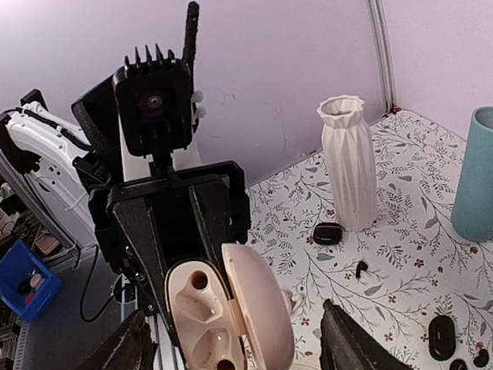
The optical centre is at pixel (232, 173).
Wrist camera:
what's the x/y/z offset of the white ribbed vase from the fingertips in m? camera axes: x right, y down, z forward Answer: (0.171, -0.068, 0.317)
